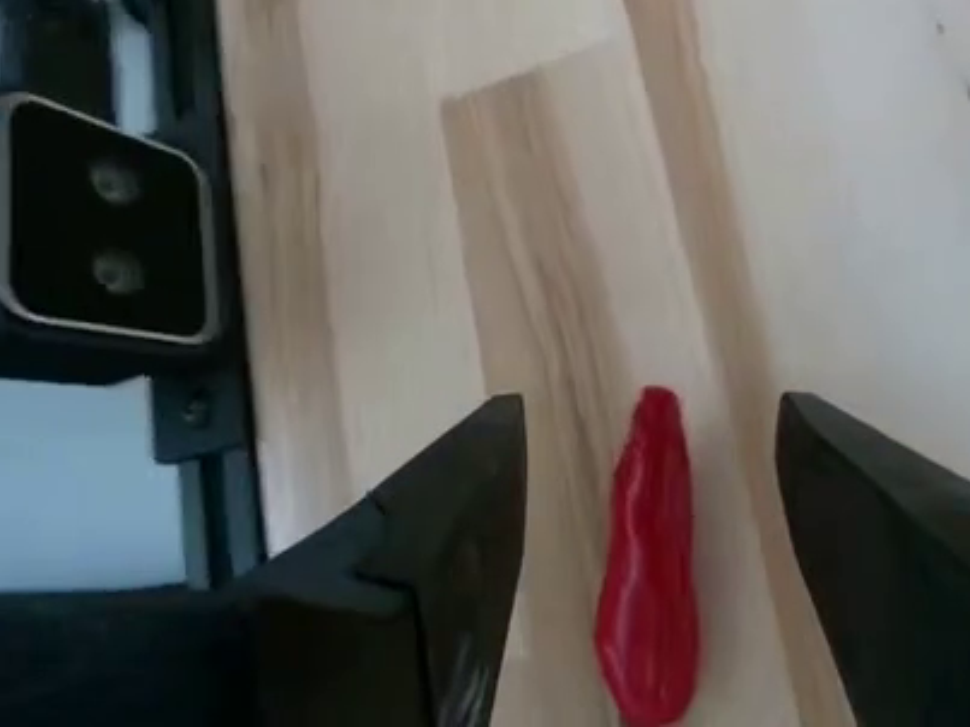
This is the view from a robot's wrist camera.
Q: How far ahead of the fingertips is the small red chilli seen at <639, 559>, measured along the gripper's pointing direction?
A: Close to 0.3 in.
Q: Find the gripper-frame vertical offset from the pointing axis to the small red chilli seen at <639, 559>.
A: Move the gripper 1.1 in down.
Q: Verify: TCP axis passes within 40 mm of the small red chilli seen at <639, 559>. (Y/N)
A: Y
